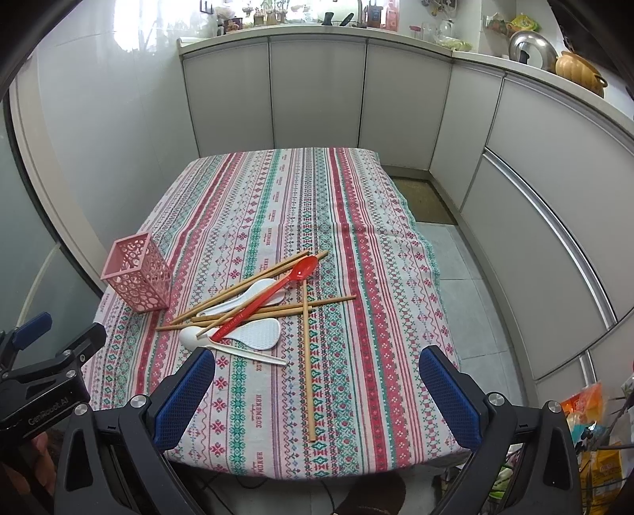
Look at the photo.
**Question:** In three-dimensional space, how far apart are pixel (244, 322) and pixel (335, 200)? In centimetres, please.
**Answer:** It's about 32.3 centimetres.

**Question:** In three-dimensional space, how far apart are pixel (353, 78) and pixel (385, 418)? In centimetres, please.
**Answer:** It's about 115.2 centimetres.

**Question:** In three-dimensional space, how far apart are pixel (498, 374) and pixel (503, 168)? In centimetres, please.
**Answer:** It's about 66.3 centimetres.

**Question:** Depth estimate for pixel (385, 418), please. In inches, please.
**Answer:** It's 9.8 inches away.

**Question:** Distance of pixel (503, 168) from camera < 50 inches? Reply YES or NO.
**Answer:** YES

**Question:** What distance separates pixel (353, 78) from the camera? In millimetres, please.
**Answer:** Pixel (353, 78) sits about 776 millimetres away.

